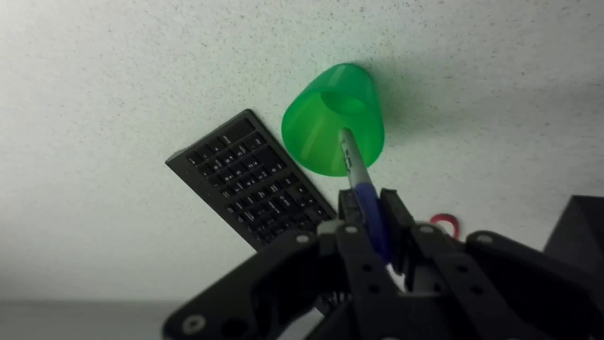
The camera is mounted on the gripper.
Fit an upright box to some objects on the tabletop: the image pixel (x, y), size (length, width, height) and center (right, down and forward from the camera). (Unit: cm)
1. green plastic cup: [344, 95]; [8.1, 7.5, 8.0]; [3.2, -5.1, 29.7] cm

